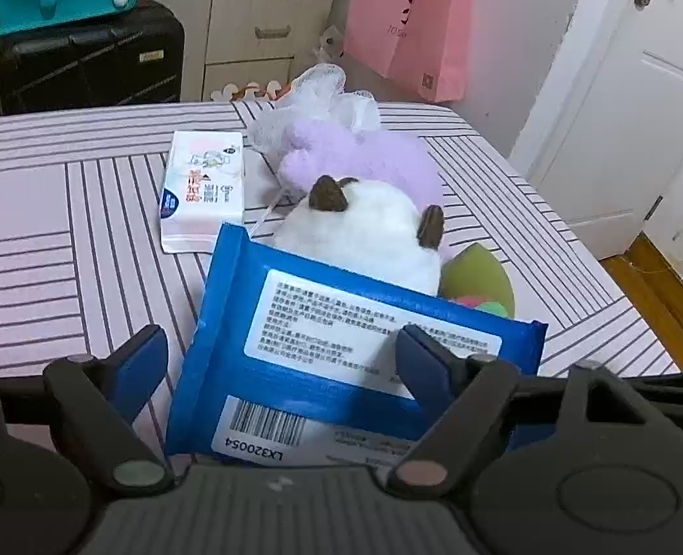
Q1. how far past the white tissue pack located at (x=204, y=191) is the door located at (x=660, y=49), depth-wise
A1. About 55.6 cm

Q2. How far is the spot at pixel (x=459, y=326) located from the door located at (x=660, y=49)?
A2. About 102.6 cm

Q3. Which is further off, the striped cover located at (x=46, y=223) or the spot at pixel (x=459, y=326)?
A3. The striped cover located at (x=46, y=223)

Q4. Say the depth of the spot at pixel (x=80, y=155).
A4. About 25.6 cm

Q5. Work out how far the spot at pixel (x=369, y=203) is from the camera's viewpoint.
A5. About 18.4 cm

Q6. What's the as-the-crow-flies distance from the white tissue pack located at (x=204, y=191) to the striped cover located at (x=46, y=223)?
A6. About 8.7 cm

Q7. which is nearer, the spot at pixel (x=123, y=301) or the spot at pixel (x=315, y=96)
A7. The spot at pixel (x=123, y=301)

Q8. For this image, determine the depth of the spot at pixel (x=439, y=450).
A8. About 7.0 cm

